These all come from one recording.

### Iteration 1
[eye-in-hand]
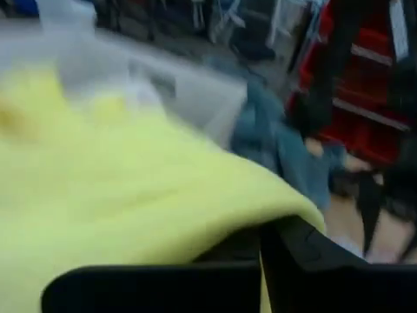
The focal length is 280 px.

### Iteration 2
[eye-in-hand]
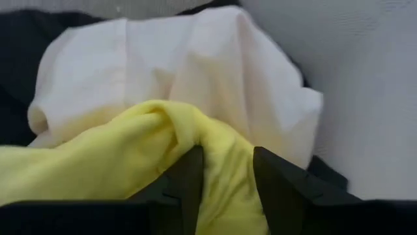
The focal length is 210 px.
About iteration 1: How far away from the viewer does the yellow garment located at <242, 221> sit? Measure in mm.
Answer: 80 mm
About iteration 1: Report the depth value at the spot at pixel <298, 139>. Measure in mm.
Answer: 546 mm
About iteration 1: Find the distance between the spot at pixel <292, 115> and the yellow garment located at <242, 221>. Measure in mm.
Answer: 545 mm
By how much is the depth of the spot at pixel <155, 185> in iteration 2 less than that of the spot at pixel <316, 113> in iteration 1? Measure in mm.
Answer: 501 mm
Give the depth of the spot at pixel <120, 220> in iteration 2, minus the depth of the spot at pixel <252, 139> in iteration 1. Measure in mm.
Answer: -503 mm
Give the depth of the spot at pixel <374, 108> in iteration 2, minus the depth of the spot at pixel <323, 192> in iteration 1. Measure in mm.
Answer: -400 mm
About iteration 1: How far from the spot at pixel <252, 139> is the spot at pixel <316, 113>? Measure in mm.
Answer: 153 mm
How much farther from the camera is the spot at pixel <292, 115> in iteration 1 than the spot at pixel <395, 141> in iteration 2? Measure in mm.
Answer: 463 mm
